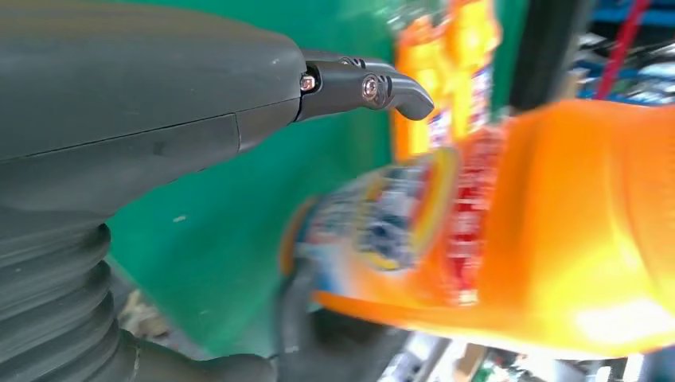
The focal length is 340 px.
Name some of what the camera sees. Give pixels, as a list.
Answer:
- blurred bottle (509, 230)

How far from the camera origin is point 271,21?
24.1cm
